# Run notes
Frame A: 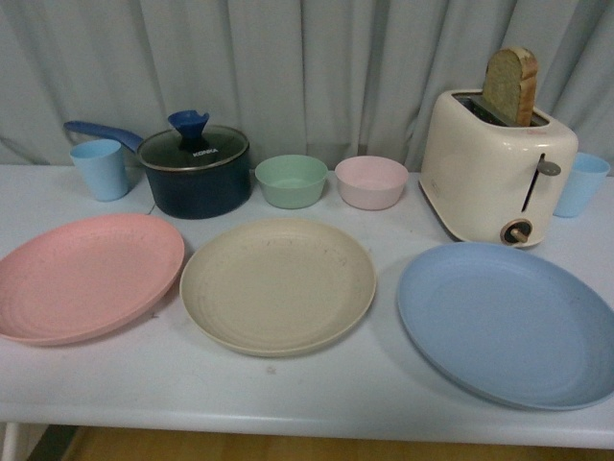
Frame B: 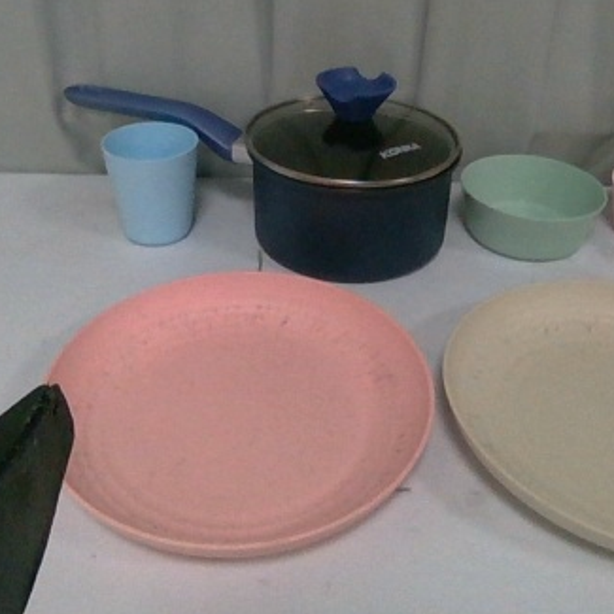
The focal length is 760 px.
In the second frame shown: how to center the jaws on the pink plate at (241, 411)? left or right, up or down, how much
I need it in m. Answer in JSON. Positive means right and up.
{"right_m": -0.040, "up_m": -0.251}
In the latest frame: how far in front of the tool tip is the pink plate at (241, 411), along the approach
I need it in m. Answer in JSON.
{"result_m": 0.264}
